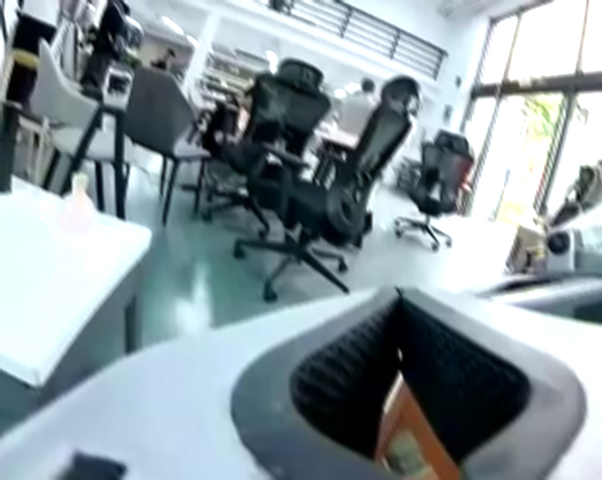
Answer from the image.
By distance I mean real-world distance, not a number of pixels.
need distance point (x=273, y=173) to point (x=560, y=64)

4.64 metres.

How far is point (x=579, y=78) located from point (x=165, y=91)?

4.83 metres.

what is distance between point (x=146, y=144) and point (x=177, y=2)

5.67 metres.

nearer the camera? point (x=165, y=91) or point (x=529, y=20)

Point (x=165, y=91).

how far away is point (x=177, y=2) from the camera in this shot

4.89 metres.

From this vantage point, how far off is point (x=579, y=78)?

2.38 metres.

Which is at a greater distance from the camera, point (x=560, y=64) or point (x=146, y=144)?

Point (x=560, y=64).

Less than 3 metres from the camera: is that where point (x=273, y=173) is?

Yes.

